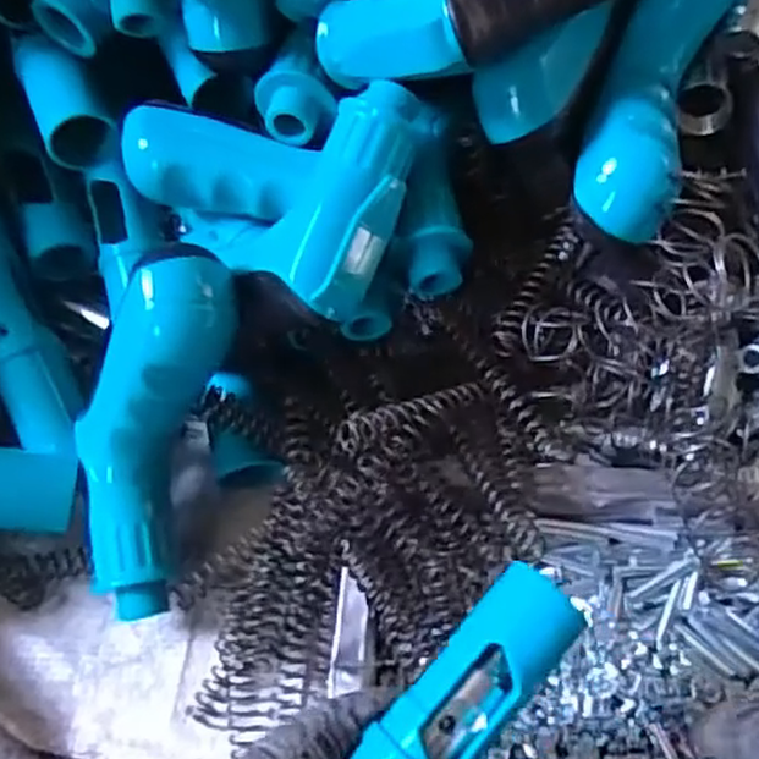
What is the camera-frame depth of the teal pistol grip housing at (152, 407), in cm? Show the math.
Opposite edges: (209, 254), (118, 616)
Real size parallel to the image plane ≈ 13.7 cm
Size in the image = √((209 − 118)² + (616 − 254)²) = 373 px
Focal length ≈ 870 px
Distance from the camera = focal length × real size ÷ size in the image = 870 × 13.7 ÷ 373 = 32.0 cm
